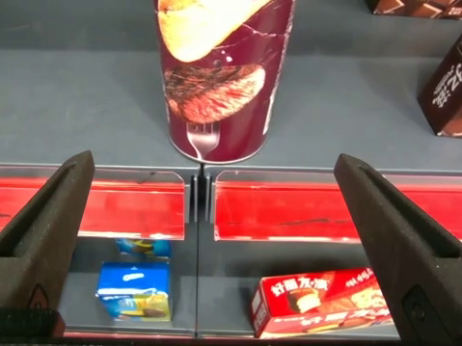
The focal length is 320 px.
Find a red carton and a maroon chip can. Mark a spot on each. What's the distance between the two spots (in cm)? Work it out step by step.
Red carton: pixel (329, 301), depth ≈ 42.8 cm
Maroon chip can: pixel (225, 36), depth ≈ 13.6 cm
Offset across the image ≈ 29.3 cm
Depth offset = 42.8 − 13.6 = 29.2 cm
Distance = √(offset across the image² + depth offset²) = √(29.3² + 29.2²) = 41.4 cm
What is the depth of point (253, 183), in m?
0.19
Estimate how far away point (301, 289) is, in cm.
43.7
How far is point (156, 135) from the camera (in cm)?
21.4
